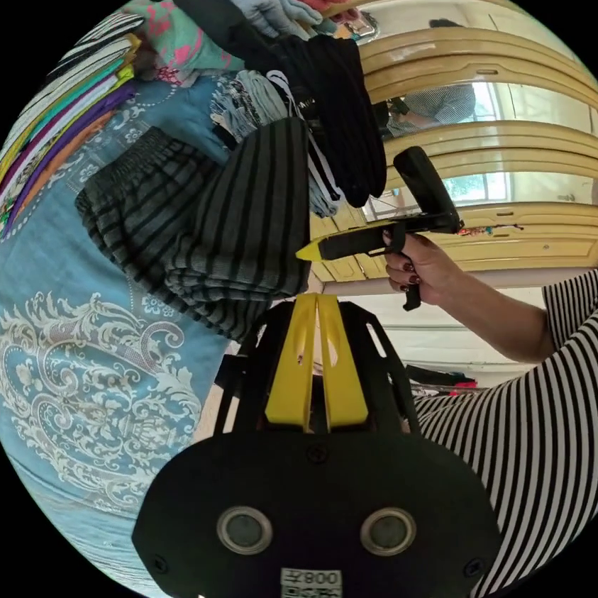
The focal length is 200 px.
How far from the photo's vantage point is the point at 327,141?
1.541 feet

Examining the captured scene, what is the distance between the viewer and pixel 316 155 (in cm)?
54.2

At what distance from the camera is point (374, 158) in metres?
0.53

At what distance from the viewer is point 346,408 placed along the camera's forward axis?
64mm

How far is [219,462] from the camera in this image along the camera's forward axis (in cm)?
4.4

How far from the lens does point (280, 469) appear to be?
43 millimetres

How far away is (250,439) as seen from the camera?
0.05 meters

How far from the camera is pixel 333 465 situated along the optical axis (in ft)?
0.14

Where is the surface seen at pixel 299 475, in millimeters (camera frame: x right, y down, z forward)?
(-1, 47, 41)

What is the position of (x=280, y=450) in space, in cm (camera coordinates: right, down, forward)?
(-0.6, 4.3, 4.7)

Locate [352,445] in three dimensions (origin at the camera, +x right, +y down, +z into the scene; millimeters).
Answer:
(14, 42, 47)

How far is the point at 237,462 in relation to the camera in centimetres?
4.4
